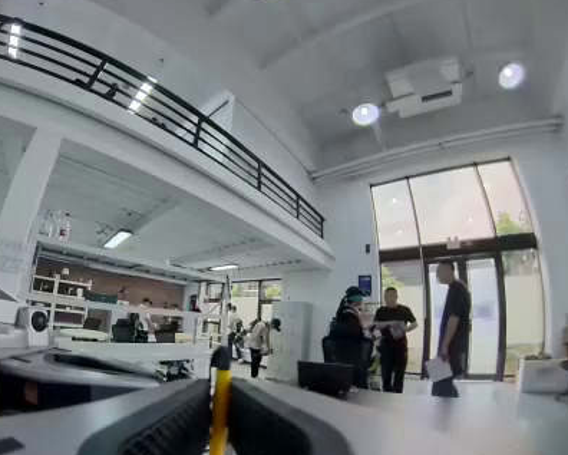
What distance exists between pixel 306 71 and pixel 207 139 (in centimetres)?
259.1

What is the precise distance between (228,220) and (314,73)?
361.8 centimetres

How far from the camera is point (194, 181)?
2.080 m

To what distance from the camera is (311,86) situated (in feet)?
14.453

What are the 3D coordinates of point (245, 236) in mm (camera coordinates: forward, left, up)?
(3863, 670, -147)

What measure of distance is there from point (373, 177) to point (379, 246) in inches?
65.14

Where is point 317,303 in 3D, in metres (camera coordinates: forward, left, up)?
(4.851, -0.817, -1.698)

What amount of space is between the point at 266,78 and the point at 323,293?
480.7cm

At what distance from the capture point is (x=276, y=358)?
4.403 m

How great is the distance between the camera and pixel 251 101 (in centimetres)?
397.7

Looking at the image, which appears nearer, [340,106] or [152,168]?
[152,168]

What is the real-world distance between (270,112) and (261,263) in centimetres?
351.1

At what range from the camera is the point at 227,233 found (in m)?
3.705

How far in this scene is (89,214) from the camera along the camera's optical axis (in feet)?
8.152

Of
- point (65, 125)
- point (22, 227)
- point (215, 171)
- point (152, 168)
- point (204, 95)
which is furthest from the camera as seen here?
point (204, 95)

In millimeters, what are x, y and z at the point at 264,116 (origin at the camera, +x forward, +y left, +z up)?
(4211, 301, 2191)

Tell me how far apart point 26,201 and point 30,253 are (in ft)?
1.202

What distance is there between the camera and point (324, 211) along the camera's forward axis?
18.386 feet

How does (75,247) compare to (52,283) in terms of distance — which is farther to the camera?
(52,283)

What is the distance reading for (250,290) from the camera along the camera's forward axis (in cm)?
602.6

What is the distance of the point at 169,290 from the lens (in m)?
6.412

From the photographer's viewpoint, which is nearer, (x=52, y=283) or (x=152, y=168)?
(x=152, y=168)

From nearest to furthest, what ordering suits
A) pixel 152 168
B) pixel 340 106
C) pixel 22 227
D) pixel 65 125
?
pixel 22 227
pixel 65 125
pixel 152 168
pixel 340 106
